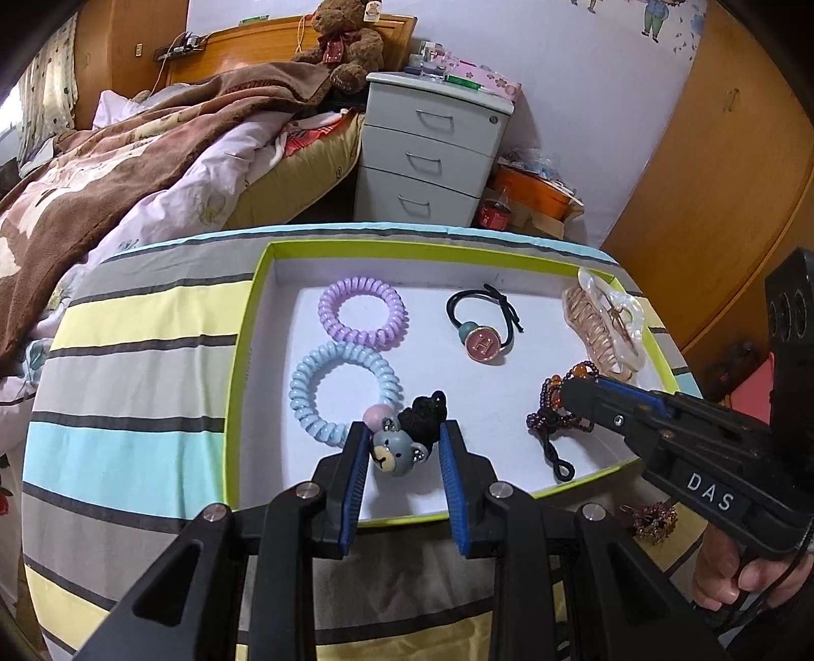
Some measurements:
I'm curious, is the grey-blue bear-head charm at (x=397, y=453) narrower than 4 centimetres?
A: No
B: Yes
B
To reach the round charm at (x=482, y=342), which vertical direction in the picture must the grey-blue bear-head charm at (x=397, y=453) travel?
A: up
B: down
A
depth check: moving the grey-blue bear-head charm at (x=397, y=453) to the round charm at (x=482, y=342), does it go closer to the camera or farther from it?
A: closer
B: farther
B
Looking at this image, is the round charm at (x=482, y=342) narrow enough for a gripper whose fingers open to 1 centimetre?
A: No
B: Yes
A
